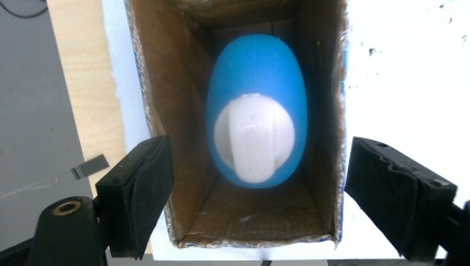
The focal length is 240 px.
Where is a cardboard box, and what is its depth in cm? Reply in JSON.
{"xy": [222, 214], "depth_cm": 17.7}
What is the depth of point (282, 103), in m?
0.110
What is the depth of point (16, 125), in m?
1.094
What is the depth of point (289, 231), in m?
0.143
